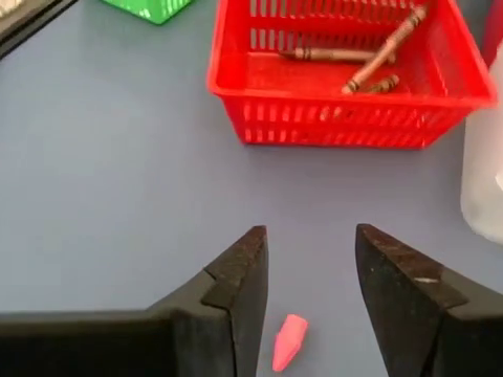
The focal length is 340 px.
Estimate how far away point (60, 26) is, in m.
0.275
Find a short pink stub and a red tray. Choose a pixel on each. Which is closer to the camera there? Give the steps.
Short pink stub: at (289, 342), depth: about 15.5 cm
Red tray: at (350, 64), depth: about 26.5 cm
Comparison: 15.5 < 26.5
Closer to the camera: short pink stub
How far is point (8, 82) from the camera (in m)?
0.242
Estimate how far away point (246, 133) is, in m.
0.205
